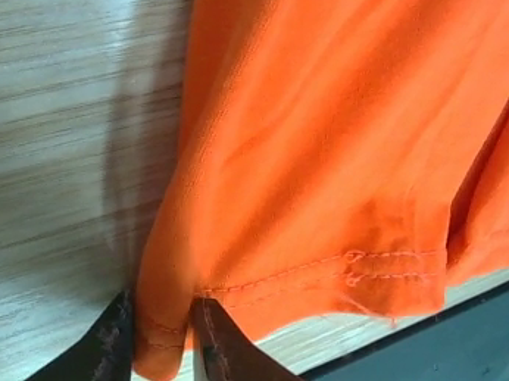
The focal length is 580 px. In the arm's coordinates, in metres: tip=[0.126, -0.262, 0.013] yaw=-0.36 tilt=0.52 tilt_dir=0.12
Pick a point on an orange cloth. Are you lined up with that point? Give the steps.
Orange cloth: at (417, 90)
Where the gripper would land: (164, 307)
Offset right in the image ≈ 0.074 m
Offset up in the image ≈ 0.046 m
Image right, in the arm's axes = (cos(yaw), sin(yaw)) = (cos(-0.36), sin(-0.36)) = (0.936, -0.352)
Image up, in the arm's axes = (-sin(yaw), cos(yaw)) = (0.352, 0.936)
Move = offset right * image right + offset up * image up = 0.074 * (0.936, -0.352) + 0.046 * (0.352, 0.936) = (0.085, 0.017) m
Goal = tip + move = (0.126, -0.262) + (0.085, 0.017) = (0.211, -0.245) m
Length of the move = sqrt(0.085^2 + 0.017^2) = 0.087 m
Lined up (within 0.02 m)? 0.087 >= 0.02, so no
